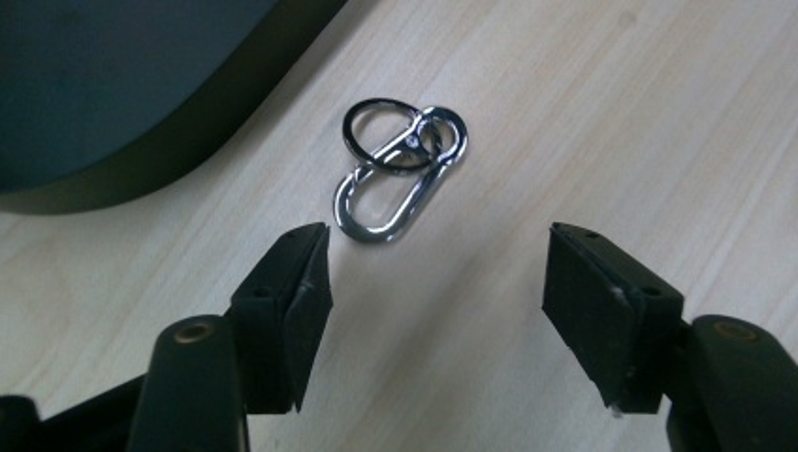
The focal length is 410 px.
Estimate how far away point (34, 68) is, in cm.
12.7
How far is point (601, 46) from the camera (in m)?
0.133
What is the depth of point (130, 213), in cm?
12.4
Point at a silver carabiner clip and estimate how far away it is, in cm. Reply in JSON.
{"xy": [433, 161], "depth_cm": 12.7}
